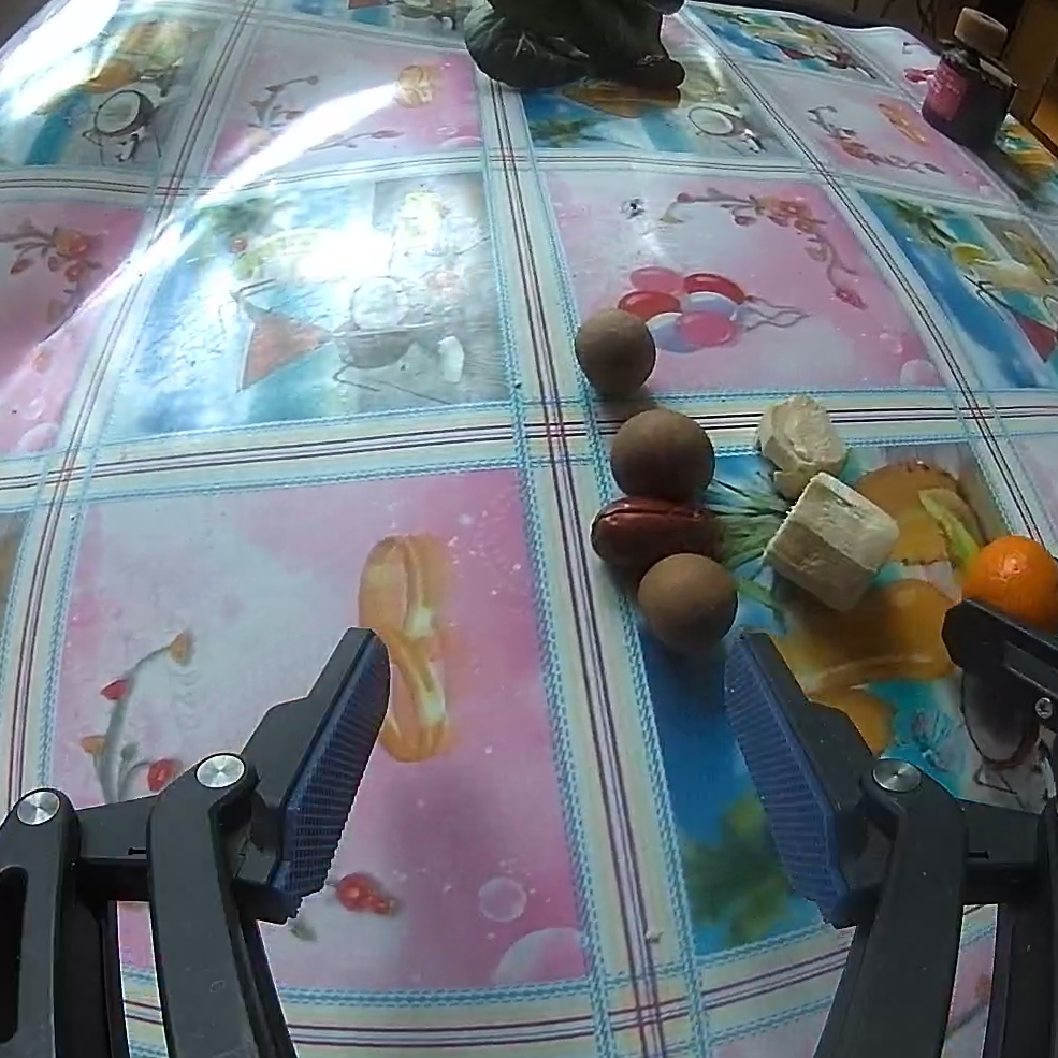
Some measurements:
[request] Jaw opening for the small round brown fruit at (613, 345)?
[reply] 0.021 meters.
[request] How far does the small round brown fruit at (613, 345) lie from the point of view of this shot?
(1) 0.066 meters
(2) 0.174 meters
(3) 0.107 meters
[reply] 2
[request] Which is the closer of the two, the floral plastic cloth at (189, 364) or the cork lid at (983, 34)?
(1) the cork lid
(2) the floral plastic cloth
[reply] 2
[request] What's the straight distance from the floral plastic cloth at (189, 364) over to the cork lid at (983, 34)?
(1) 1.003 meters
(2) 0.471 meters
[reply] 2
